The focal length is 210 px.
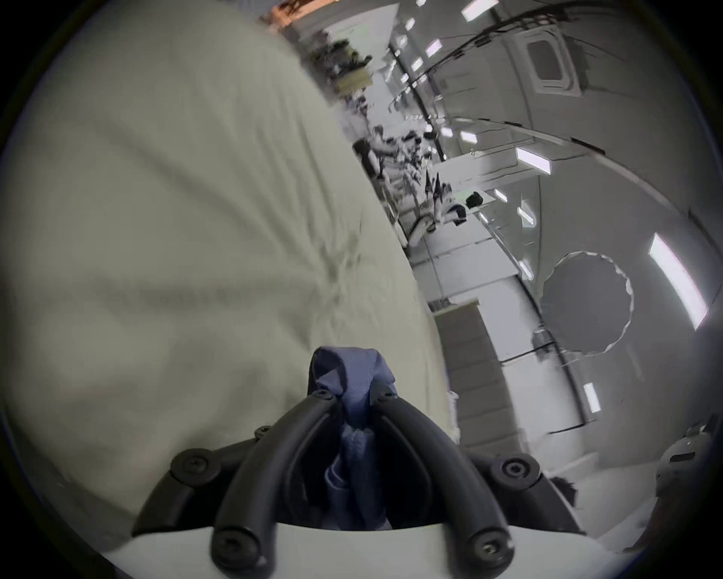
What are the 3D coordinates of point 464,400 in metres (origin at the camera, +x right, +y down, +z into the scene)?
(0.582, 0.624, 1.029)

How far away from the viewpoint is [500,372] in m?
1.030

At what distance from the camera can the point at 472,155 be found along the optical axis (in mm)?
4771

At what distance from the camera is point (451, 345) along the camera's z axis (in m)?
1.319

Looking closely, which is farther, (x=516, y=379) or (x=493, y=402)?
(x=516, y=379)

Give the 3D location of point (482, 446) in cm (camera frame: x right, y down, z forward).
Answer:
(61.8, 80.1, 78.9)

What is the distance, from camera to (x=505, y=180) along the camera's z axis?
4.980 m

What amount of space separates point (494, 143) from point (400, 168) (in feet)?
13.416

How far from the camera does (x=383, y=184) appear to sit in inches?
60.72

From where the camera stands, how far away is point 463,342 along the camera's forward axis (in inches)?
50.77

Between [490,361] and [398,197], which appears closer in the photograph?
[490,361]

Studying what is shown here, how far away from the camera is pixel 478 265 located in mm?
3097

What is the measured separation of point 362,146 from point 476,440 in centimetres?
406.6

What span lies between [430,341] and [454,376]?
0.393 m

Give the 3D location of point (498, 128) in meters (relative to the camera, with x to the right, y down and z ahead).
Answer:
(4.381, -5.214, 4.640)

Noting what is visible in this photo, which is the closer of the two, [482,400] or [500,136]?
[482,400]

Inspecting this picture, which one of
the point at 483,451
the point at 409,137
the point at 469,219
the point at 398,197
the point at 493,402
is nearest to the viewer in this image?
the point at 483,451

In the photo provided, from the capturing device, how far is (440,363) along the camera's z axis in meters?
1.091

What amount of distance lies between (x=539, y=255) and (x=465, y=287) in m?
6.943

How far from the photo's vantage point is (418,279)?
359.0 cm

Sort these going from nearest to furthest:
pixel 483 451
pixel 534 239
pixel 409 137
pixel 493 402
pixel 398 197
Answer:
1. pixel 483 451
2. pixel 493 402
3. pixel 398 197
4. pixel 409 137
5. pixel 534 239

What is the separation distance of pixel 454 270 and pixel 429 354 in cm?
280.0

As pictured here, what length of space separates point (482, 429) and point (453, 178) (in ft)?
20.596
